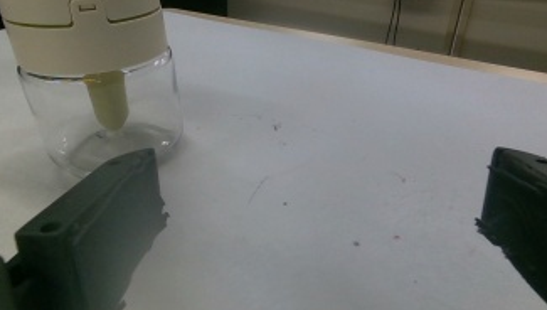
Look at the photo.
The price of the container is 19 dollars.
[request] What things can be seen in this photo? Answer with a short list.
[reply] clear jar with cream lid, white table, gripper fingers
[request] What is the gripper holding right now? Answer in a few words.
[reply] nothing
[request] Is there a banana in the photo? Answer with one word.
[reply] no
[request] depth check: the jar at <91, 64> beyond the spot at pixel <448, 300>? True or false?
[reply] true
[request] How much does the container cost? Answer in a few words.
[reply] 19 dollars
